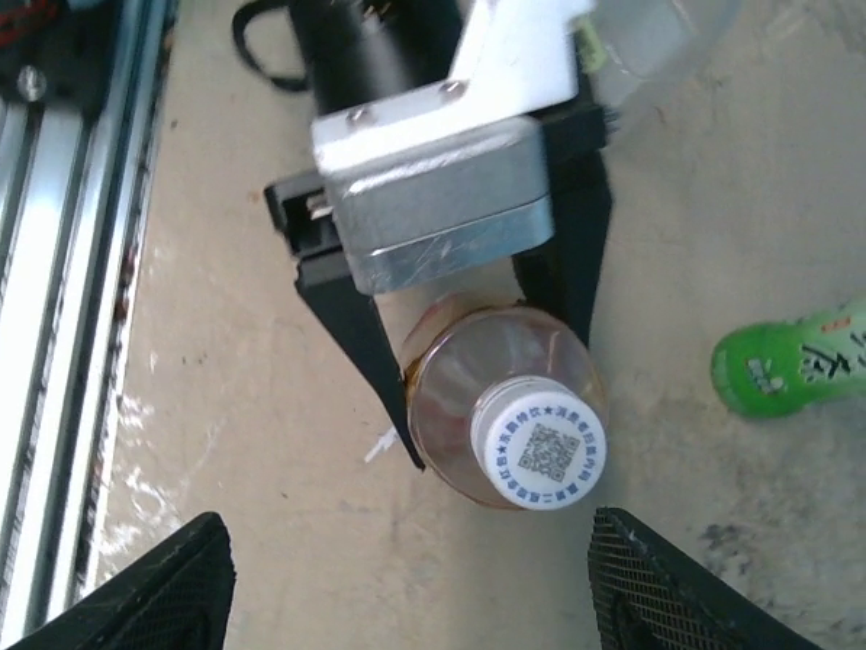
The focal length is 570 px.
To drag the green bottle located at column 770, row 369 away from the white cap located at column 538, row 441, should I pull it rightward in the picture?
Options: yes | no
yes
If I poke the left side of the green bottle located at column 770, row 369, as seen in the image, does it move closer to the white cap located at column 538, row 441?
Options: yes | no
no
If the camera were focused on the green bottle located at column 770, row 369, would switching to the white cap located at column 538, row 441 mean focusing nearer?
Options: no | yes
yes
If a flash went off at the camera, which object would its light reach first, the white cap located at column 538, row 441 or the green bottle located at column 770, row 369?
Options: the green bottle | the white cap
the white cap
